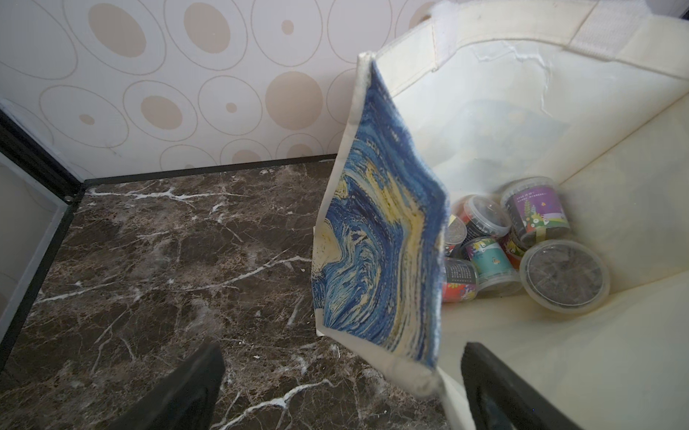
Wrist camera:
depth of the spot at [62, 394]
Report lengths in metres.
Close to 0.275 m.
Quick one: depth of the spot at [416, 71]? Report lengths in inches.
Depth: 8.0 in.
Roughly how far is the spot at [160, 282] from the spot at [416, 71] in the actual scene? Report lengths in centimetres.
Straight line: 41.0 cm.
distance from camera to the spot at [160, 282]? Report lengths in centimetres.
Somewhere near 35.3 cm.
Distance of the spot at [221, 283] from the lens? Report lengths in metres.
That's 0.358 m.
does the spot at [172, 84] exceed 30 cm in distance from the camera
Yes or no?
yes
